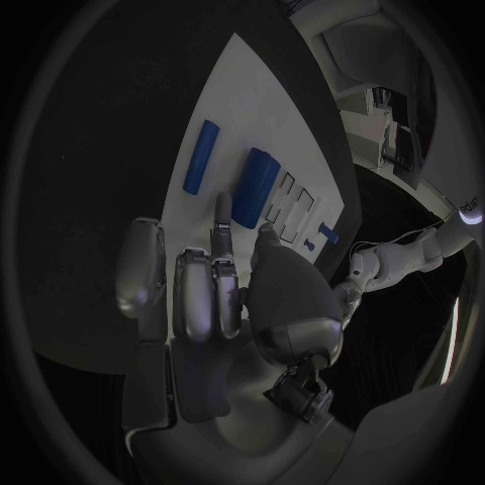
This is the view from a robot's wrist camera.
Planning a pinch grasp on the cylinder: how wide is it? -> Approx. 1.2 in.
